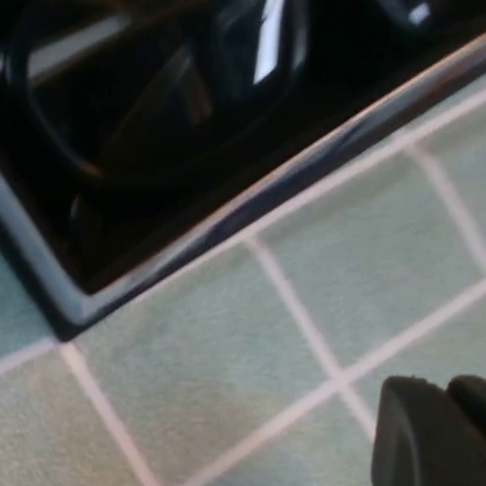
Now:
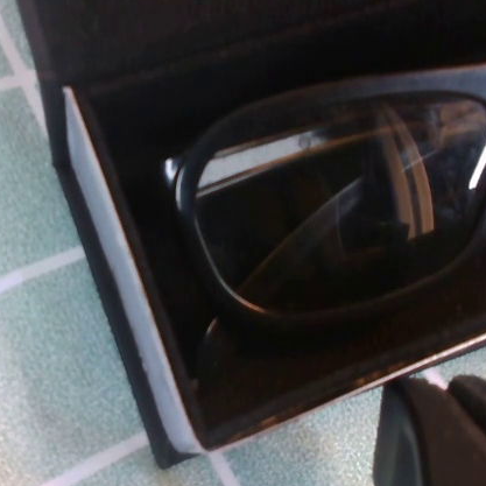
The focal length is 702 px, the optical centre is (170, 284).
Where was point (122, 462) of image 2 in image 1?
out of view
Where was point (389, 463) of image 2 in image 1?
on the gripper
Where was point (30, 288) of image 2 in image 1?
out of view
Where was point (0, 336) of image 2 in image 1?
out of view
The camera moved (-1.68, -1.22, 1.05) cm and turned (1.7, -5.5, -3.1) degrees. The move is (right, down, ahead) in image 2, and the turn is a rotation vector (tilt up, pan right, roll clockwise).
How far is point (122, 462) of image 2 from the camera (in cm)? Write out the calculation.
In image 1: out of view, so can't triangulate
Depth: about 14.6 cm
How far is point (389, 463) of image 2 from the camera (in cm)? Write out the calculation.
In image 1: it moves with the camera, so can't triangulate
Depth: about 10.8 cm
